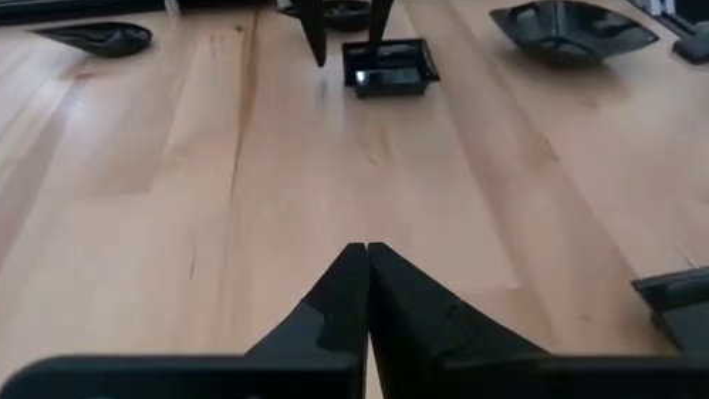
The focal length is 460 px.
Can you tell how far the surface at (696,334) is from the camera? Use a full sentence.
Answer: The surface at (696,334) lies at roughly 7.0 in from the camera.
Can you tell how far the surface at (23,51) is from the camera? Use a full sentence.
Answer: The surface at (23,51) lies at roughly 15.3 in from the camera.
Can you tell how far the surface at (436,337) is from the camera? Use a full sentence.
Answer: The surface at (436,337) lies at roughly 2.5 in from the camera.
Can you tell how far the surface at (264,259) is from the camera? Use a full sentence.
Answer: The surface at (264,259) lies at roughly 8.5 in from the camera.
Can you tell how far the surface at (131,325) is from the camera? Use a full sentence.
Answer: The surface at (131,325) lies at roughly 7.6 in from the camera.
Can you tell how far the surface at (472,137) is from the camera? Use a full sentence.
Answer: The surface at (472,137) lies at roughly 11.0 in from the camera.
